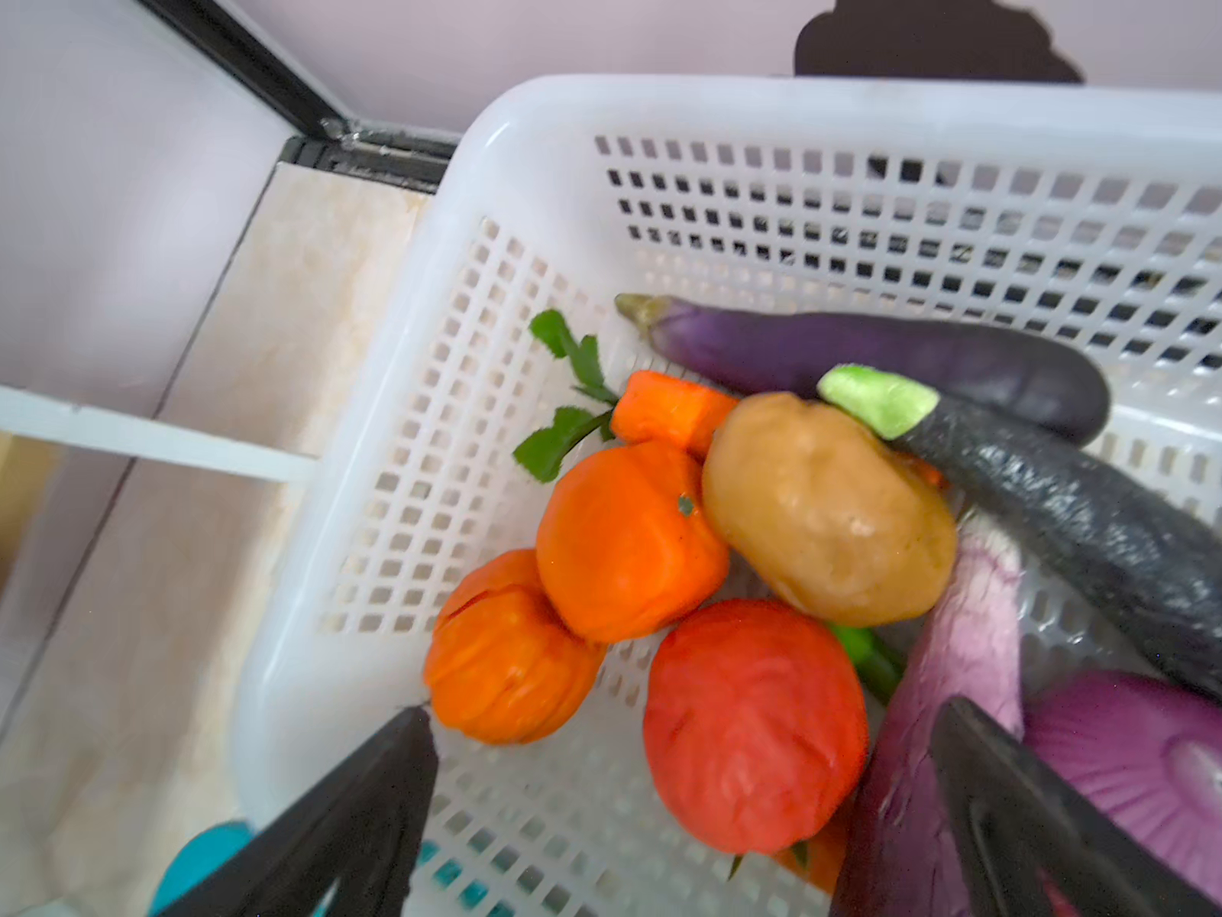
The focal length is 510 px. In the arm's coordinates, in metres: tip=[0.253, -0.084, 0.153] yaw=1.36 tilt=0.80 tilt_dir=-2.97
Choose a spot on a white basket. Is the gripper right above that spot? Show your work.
White basket: at (922, 111)
Going straight down, the gripper lands at: (764, 667)
Gap right in the picture ≈ 0.062 m
Gap up in the picture ≈ 0.146 m
Picture right, in the arm's axes = (cos(yaw), sin(yaw)) = (cos(1.36), sin(1.36)) = (0.209, 0.978)
Picture up, in the arm's axes = (-sin(yaw), cos(yaw)) = (-0.978, 0.209)
Move = gap right × picture right + gap up × picture up = 0.062 × (0.209, 0.978) + 0.146 × (-0.978, 0.209) = (-0.130, 0.091) m
New position = tip + move = (0.253, -0.084) + (-0.130, 0.091) = (0.123, 0.007) m
Distance to move = √((-0.130)² + 0.091²) = 0.159 m
Lined up (within 0.02 m)? 0.159 ≥ 0.02, so no
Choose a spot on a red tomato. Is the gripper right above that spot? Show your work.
Red tomato: at (752, 723)
Going straight down, the gripper lands at: (764, 667)
Gap right in the picture ≈ -0.003 m
Gap up in the picture ≈ -0.014 m
Picture right, in the arm's axes = (cos(yaw), sin(yaw)) = (cos(1.36), sin(1.36)) = (0.209, 0.978)
Picture up, in the arm's axes = (-sin(yaw), cos(yaw)) = (-0.978, 0.209)
Move = gap right × picture right + gap up × picture up = -0.003 × (0.209, 0.978) + (-0.014) × (-0.978, 0.209) = (0.013, -0.006) m
New position = tip + move = (0.253, -0.084) + (0.013, -0.006) = (0.266, -0.090) m
Distance to move = √(0.013² + (-0.006)²) = 0.014 m
Lined up (within 0.02 m)? 0.014 < 0.02, so yes
